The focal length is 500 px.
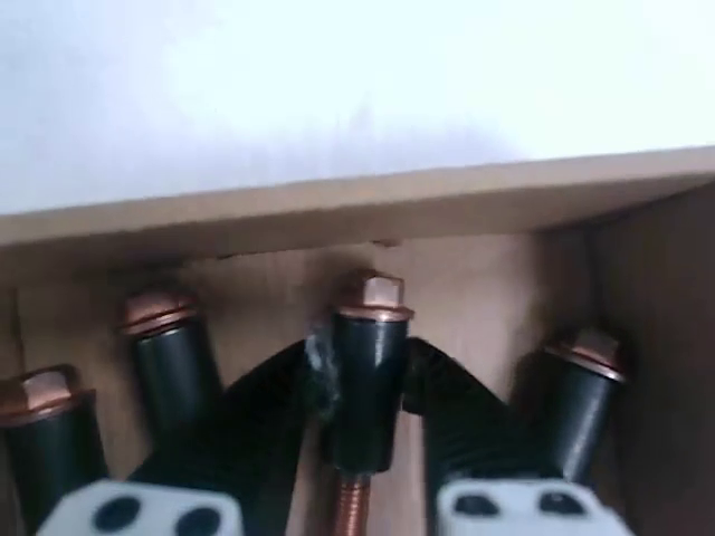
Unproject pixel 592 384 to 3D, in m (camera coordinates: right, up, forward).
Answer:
(0.055, -0.028, 0.123)

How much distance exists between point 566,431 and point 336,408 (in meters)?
0.06

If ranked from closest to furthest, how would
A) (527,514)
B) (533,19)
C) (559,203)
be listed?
(527,514) → (559,203) → (533,19)

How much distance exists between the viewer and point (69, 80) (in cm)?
13.7

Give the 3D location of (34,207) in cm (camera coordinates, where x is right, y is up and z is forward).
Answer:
(-8.9, 1.6, 13.5)

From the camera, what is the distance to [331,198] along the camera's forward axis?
0.09 metres

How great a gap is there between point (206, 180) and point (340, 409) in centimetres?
7.1

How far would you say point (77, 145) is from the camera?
0.14 m

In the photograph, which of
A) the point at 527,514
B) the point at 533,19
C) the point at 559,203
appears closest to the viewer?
the point at 527,514

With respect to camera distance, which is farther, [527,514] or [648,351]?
[648,351]

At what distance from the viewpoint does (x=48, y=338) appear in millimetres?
133

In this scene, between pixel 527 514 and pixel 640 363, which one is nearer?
pixel 527 514

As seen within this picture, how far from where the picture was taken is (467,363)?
14.0 cm

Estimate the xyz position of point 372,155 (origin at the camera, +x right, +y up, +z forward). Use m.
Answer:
(0.001, 0.031, 0.139)

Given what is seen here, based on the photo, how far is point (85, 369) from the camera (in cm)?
13.3

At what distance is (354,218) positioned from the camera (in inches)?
4.06

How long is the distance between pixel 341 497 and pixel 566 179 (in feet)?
0.28

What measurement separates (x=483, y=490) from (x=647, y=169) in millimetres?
64

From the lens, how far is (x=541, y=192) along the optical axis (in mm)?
97

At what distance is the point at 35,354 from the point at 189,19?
100 millimetres

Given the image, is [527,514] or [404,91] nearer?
[527,514]

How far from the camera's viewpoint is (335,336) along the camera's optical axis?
11.8cm

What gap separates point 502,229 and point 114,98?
11.1 cm
